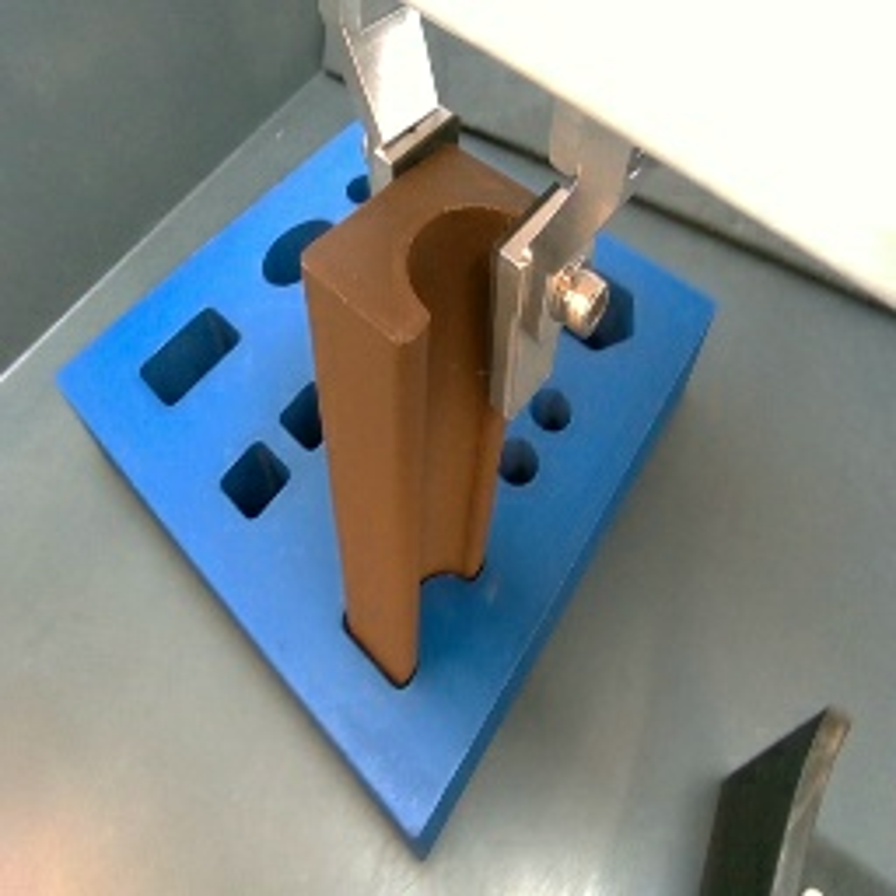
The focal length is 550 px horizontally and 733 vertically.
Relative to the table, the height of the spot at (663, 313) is 4.7 centimetres.
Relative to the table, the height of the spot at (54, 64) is 8.6 centimetres.
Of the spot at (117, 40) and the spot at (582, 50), the spot at (117, 40) is lower.
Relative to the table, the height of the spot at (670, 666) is 0.0 centimetres.
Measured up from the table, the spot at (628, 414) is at 4.7 centimetres.
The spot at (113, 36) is 8.2 centimetres above the table.
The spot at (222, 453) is 5.0 centimetres above the table.
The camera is 23.5 centimetres above the table.
